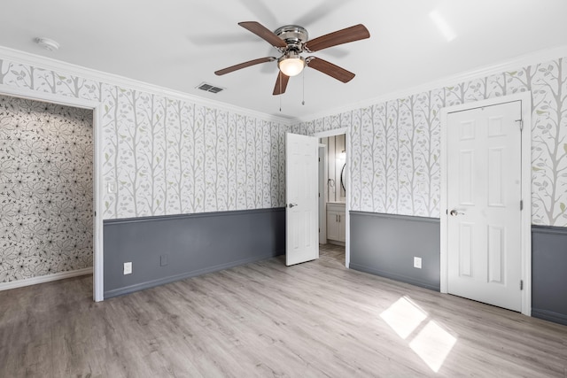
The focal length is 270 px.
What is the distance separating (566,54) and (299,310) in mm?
3461

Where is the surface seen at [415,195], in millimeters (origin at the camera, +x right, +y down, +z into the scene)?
(1688, 80, 3432)

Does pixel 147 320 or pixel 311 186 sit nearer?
pixel 147 320

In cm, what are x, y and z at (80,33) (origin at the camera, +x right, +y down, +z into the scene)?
(-167, -128, 219)

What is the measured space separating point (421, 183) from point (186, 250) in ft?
10.6

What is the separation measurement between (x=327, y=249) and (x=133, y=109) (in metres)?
4.07

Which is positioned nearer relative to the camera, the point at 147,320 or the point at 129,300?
the point at 147,320

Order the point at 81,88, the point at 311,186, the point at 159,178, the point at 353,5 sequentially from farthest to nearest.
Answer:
the point at 311,186
the point at 159,178
the point at 81,88
the point at 353,5

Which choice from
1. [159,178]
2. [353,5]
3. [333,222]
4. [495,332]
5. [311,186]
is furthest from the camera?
[333,222]

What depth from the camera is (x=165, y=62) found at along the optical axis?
8.87 feet

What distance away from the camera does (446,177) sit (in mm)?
3150

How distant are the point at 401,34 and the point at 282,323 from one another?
2.71 metres

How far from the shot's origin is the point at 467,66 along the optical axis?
9.21ft

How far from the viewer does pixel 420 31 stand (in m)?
2.15

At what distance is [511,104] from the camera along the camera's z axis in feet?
8.87

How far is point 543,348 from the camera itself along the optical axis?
6.81 feet

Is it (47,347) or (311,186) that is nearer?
(47,347)

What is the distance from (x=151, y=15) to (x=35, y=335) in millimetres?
2775

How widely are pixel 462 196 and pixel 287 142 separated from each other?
95.5 inches

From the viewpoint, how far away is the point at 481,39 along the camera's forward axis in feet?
7.50

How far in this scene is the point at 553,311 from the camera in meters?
2.49

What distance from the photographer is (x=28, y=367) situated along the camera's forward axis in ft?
6.15

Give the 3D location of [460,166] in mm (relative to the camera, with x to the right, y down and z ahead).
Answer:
(2013, -252, 3047)
